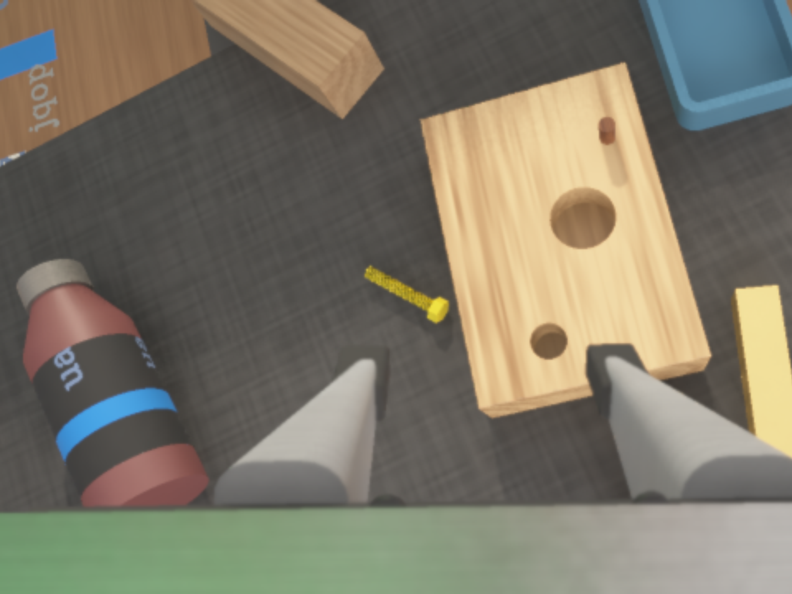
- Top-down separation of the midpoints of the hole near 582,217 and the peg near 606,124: 36 millimetres
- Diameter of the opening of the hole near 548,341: 15 millimetres
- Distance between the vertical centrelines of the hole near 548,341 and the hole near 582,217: 52 millimetres
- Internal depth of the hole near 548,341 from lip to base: 18 millimetres
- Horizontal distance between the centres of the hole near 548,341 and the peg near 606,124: 88 millimetres
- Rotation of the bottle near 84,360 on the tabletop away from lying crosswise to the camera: 59 deg
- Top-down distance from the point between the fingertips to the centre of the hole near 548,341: 34 millimetres
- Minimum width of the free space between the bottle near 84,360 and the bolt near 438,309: 101 millimetres
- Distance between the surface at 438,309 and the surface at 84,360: 150 millimetres
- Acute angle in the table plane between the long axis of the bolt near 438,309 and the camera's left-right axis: 32 deg
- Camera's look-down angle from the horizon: 69 deg
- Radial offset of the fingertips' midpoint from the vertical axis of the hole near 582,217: 85 millimetres
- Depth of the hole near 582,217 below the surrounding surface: 18 millimetres
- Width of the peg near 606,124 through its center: 7 millimetres
